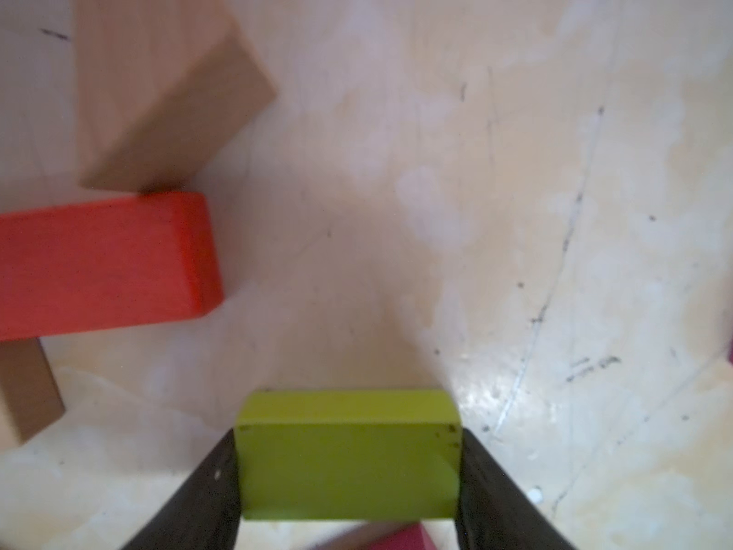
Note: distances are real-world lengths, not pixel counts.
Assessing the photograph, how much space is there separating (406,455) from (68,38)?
134 millimetres

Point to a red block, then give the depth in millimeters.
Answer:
(82, 266), 70 millimeters

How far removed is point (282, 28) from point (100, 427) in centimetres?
12.3

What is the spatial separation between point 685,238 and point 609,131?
36 millimetres

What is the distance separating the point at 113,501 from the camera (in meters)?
0.099

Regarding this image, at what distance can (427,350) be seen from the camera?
9.4cm

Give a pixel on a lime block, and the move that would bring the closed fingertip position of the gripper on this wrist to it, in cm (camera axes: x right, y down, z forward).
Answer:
(346, 471), offset (0.1, 0.0, -1.3)

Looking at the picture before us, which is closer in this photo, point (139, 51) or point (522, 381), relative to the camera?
point (139, 51)

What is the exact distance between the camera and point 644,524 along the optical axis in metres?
0.108

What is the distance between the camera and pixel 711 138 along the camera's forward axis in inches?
3.40

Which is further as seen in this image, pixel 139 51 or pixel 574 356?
pixel 574 356

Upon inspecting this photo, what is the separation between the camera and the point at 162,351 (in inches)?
3.56

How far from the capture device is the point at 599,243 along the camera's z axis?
3.55 inches

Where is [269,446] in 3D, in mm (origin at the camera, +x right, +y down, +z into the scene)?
(-26, 43, 81)

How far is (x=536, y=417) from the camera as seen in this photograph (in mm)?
99

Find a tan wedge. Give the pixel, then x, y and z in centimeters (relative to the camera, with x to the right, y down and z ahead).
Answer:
(158, 95), at (-3.6, -2.9, 5.1)

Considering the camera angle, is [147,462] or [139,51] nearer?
[139,51]

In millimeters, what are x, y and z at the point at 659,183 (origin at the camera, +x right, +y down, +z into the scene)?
(78, -23, 88)

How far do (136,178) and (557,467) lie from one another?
0.140m

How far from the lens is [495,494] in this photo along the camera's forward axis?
0.072 m
